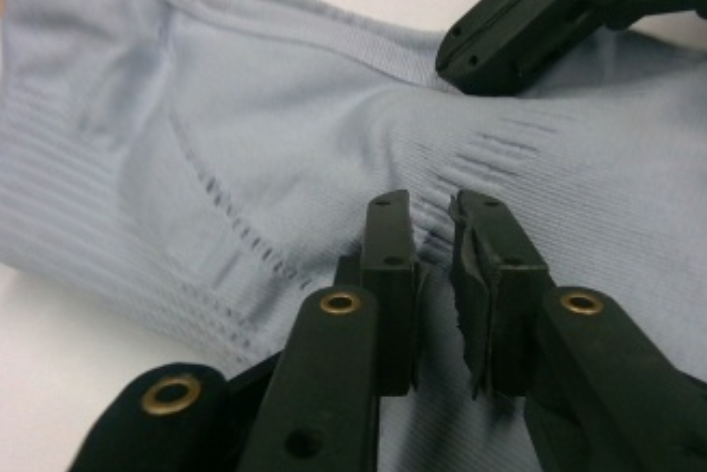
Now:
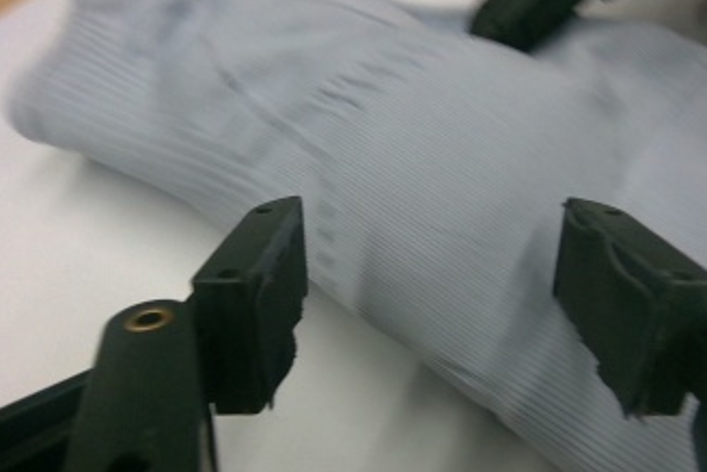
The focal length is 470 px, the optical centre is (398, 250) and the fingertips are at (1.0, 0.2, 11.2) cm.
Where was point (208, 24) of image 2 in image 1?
[174, 86]
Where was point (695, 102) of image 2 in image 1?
out of view
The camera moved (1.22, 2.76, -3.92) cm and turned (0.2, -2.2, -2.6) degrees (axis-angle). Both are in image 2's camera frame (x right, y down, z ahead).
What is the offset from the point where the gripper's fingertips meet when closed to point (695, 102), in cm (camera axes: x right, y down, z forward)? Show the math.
In image 1: out of view, so can't triangulate
Estimated depth: about 14.9 cm
Right of the camera = (x - centre x) * depth / focal length = (695 - 398) * 14.9 / 470 = 9.4 cm
Down from the camera = (y - centre y) * depth / focal length = (102 - 250) * 14.9 / 470 = -4.7 cm
Offset = (right, down, depth) - fingertips = (9.4, -4.7, 14.9) - (1.0, 0.2, 11.2) = (8.4, -4.9, 3.7) cm
Between the fingers? no
